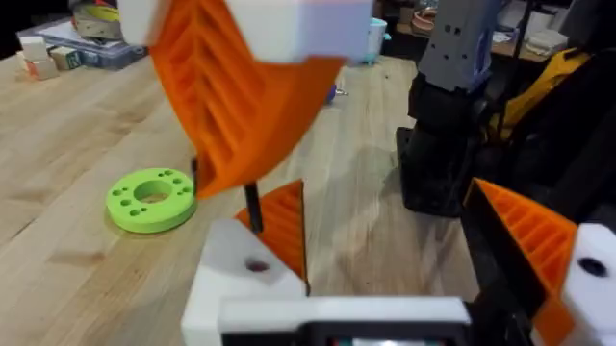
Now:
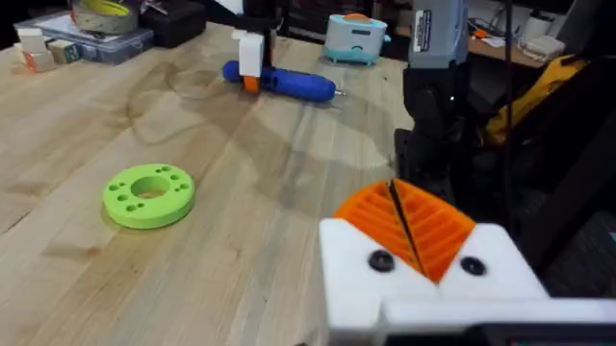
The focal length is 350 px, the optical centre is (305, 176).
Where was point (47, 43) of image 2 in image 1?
[49, 51]
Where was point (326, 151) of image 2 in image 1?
[328, 151]
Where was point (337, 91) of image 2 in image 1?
[338, 91]
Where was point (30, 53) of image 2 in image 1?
[32, 61]
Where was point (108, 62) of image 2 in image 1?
[109, 68]
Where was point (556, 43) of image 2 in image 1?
[559, 37]
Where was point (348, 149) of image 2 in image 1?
[350, 149]
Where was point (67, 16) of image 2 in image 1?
[69, 23]
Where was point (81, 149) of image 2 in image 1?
[84, 155]
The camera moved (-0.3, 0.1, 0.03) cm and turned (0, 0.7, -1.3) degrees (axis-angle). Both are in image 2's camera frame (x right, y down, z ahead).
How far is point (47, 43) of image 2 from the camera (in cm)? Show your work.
Match in image 1: (49, 51)
Lens distortion: small
Without the rotation = (49, 51) rotated by (0, -0.7, 1.3) degrees = (45, 44)
Disparity in x = 45 - 47 = -2 px, too small to triangulate
Depth by eye: about 58.8 cm
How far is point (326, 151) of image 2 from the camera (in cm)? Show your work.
Match in image 1: (328, 151)
Lens distortion: small
Without the rotation = (328, 151) rotated by (0, -0.7, 1.3) degrees = (324, 151)
Disparity in x = 324 - 326 = -2 px, too small to triangulate
Depth by eye: about 51.1 cm
